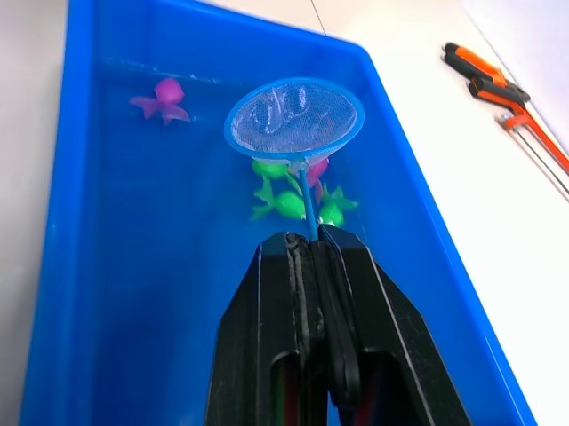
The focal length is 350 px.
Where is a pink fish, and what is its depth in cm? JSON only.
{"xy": [169, 90], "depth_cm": 21.9}
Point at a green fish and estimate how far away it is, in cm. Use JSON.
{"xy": [287, 203], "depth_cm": 22.1}
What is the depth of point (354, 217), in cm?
24.5
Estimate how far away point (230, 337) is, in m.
0.06
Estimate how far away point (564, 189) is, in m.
0.46
